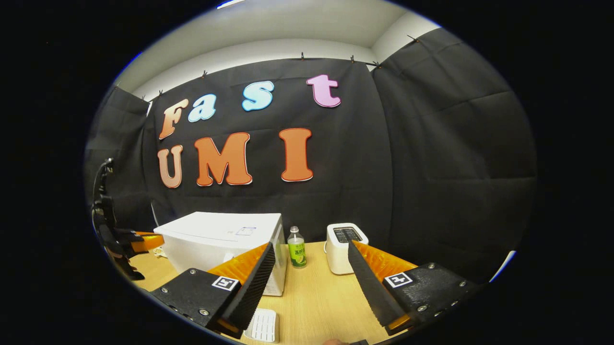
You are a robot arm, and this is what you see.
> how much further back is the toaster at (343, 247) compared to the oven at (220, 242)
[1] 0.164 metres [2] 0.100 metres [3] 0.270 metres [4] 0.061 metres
[2] 0.100 metres
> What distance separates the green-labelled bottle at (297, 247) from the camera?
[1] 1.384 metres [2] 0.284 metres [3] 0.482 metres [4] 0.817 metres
[3] 0.482 metres
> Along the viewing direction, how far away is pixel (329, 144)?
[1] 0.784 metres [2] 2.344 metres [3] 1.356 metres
[1] 0.784 metres
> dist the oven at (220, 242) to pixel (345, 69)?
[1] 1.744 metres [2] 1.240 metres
[2] 1.240 metres
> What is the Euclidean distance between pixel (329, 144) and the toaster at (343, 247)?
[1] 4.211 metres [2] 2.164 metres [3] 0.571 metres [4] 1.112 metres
[3] 0.571 metres
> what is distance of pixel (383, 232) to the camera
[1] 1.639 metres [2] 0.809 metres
[2] 0.809 metres
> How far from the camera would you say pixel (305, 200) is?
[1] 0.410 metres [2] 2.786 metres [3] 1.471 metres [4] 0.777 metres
[4] 0.777 metres
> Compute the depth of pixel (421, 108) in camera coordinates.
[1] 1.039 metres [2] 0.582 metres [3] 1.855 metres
[2] 0.582 metres
